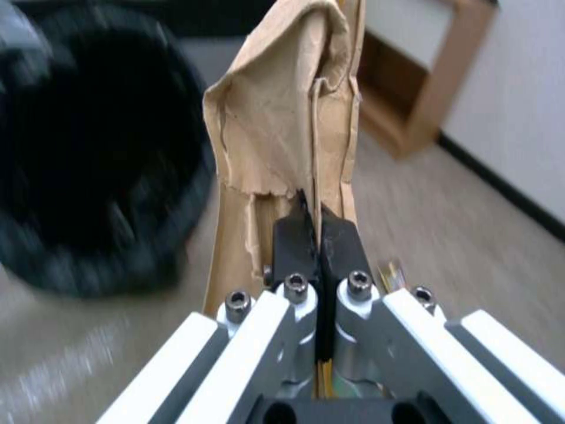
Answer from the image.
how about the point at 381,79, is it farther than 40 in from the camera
yes
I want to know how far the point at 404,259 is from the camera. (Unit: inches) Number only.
30.7
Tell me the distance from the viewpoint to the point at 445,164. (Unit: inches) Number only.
45.5
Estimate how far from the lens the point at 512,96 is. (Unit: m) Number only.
1.049
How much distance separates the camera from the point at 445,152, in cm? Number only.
121.9
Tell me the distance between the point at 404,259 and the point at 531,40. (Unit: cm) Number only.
76.5
